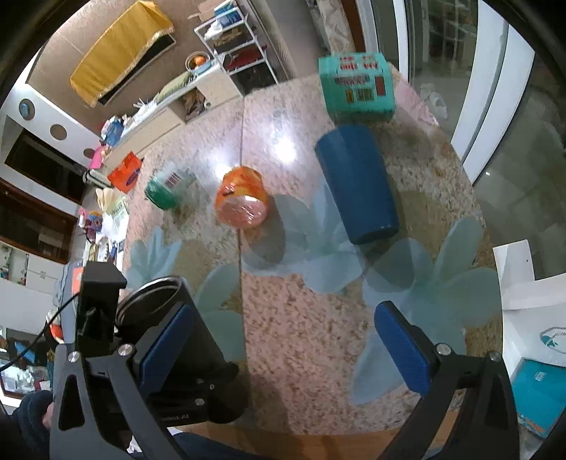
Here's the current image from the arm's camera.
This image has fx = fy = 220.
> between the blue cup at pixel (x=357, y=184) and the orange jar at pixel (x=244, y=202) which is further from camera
the orange jar
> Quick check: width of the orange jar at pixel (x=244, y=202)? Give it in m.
0.063 metres
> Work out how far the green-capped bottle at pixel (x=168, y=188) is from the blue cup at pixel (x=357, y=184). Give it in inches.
11.3 inches
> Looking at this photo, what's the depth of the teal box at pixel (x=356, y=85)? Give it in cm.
20.1 centimetres
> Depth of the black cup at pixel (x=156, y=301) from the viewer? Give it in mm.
161 millimetres
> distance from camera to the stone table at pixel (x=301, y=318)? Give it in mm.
232 millimetres
